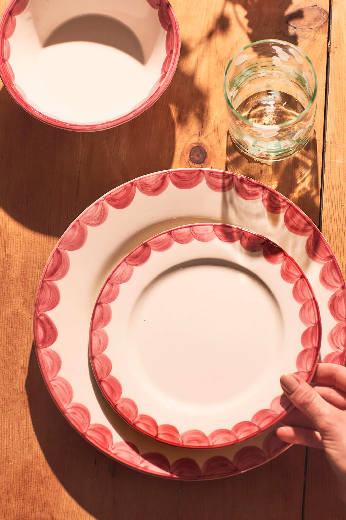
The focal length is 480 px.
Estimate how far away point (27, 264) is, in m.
0.421
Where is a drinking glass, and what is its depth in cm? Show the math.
Location: (270, 100)
Edge pixels: (269, 39), (271, 161)
Size in pixels = √((271 - 269)² + (161 - 39)²) = 122 px
Real size ≈ 10.0 cm
Depth = focal length × real size / size in pixels = 480 × 10.0 / 122 = 39.3 cm
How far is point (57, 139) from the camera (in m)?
0.424
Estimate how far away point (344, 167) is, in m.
0.414
